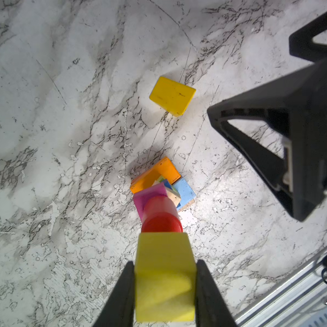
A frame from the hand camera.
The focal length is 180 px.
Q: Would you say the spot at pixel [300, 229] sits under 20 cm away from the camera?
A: no
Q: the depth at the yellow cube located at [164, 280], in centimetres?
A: about 8.2 cm
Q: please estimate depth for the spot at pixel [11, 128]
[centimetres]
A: about 22.2 cm
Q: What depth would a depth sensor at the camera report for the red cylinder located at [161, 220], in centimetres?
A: about 12.1 cm
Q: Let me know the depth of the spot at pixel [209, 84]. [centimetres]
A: about 23.4 cm
